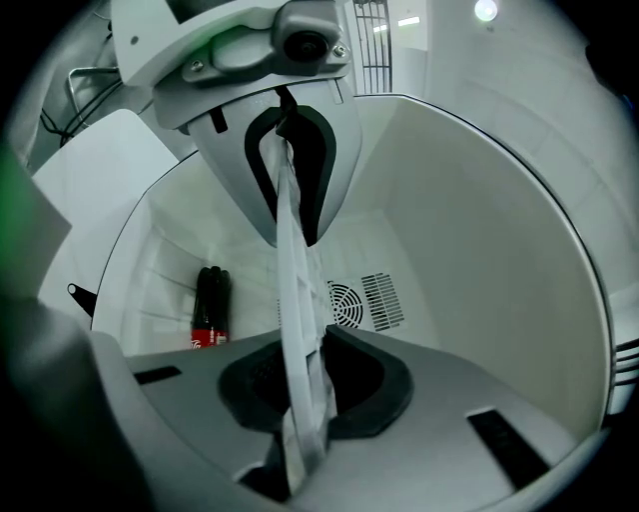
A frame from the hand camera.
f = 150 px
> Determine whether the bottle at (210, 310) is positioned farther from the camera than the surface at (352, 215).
No.
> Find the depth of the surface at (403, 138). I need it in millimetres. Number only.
147
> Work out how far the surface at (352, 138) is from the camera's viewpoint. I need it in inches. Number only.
3.1
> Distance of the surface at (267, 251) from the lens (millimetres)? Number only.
299
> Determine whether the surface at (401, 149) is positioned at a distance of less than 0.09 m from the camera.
No.
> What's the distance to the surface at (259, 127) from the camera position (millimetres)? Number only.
62
